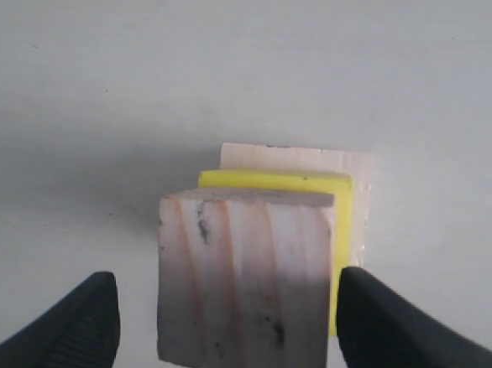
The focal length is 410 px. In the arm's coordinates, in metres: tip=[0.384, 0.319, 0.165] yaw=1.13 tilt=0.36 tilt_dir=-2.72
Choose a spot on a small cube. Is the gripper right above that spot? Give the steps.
Small cube: at (246, 251)
Where the gripper would land: (227, 301)
Offset right in the image: about 0.005 m
Offset up in the image: about 0.016 m
Image right, in the arm's axes = (cos(yaw), sin(yaw)) = (cos(1.13), sin(1.13)) = (0.427, 0.904)
Image up, in the arm's axes = (-sin(yaw), cos(yaw)) = (-0.904, 0.427)
Move = offset right * image right + offset up * image up = 0.005 * (0.427, 0.904) + 0.016 * (-0.904, 0.427) = (-0.012, 0.011) m
New position = tip + move = (0.384, 0.319) + (-0.012, 0.011) = (0.372, 0.330) m
Length of the move = sqrt((-0.012)^2 + 0.011^2) = 0.016 m
Lined up (within 0.02 m)? 0.016 < 0.02, so yes
